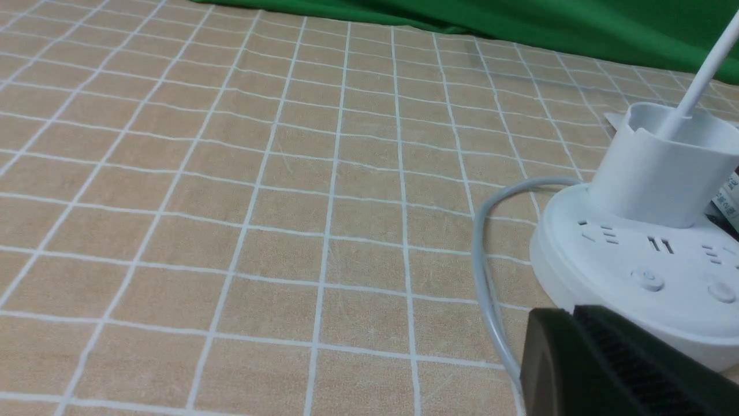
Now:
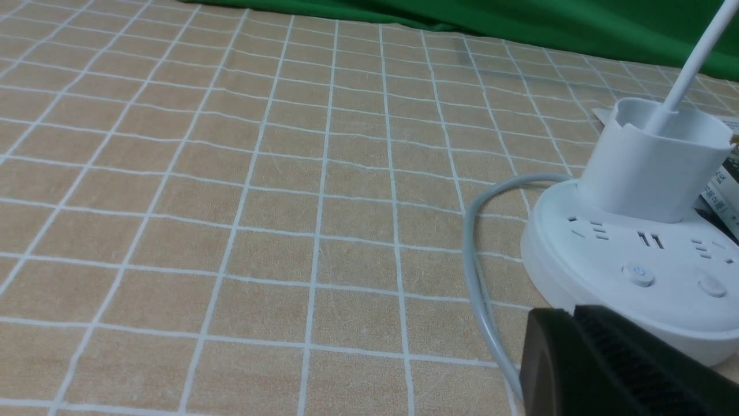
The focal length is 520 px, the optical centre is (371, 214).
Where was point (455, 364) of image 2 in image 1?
[462, 367]
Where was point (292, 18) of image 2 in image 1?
[305, 20]
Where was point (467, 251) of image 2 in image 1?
[476, 253]
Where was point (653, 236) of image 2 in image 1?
[663, 240]
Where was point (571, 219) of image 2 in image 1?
[582, 223]
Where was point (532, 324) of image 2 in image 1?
on the gripper
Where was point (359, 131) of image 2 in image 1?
[370, 132]
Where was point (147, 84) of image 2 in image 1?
[161, 83]
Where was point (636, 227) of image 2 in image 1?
[646, 232]
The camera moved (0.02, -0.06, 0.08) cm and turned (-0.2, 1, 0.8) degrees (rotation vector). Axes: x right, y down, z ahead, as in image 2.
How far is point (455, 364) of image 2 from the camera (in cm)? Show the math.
Match in image 1: (462, 367)
Lens distortion: small
Without the rotation = (462, 367) rotated by (0.2, -1, -0.8) degrees = (455, 363)
Disparity in y = 363 - 364 = -1 px, too small to triangulate
Depth ≈ 25.8 cm
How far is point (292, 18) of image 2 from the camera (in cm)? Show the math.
Match in image 1: (305, 20)
Lens distortion: small
Without the rotation = (305, 20) rotated by (0.2, -1, -0.8) degrees = (293, 18)
Disparity in x = 293 - 292 = 1 px, too small to triangulate
Depth ≈ 58.1 cm
